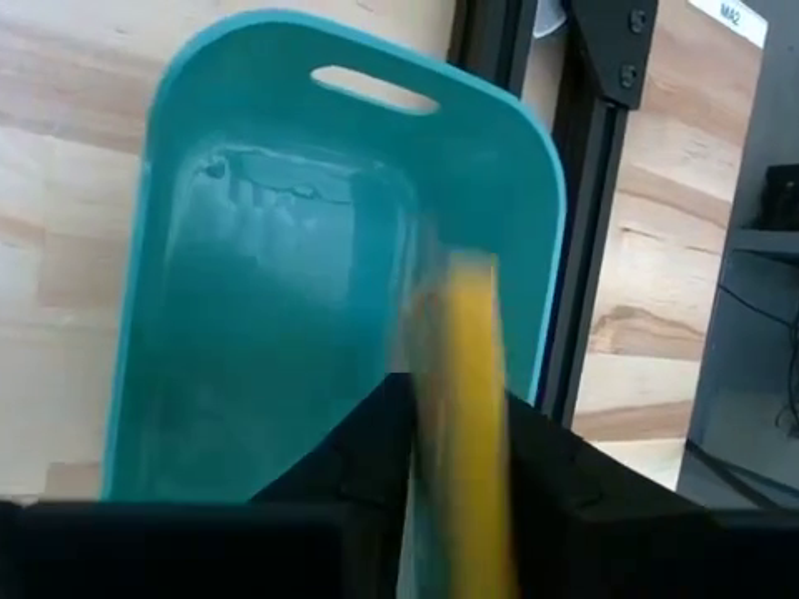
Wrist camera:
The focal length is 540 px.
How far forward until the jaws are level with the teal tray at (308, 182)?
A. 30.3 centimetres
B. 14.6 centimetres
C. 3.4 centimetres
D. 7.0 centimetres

D

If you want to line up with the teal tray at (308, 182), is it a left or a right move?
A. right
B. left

B

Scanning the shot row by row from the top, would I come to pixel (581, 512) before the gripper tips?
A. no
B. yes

A

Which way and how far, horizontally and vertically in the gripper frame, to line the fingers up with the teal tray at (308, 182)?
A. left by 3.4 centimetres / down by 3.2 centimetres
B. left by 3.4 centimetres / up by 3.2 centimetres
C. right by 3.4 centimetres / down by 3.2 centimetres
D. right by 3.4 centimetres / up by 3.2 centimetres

B

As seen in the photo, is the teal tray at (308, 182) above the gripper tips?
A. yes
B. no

A

